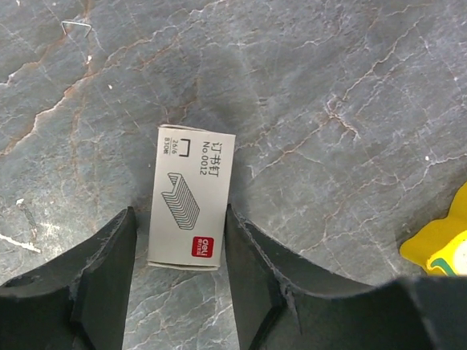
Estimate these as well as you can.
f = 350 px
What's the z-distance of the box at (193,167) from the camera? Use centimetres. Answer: 13.8 centimetres or so.
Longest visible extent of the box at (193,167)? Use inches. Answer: Maybe 2.3 inches.
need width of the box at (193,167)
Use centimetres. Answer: Looks like 3.0 centimetres.
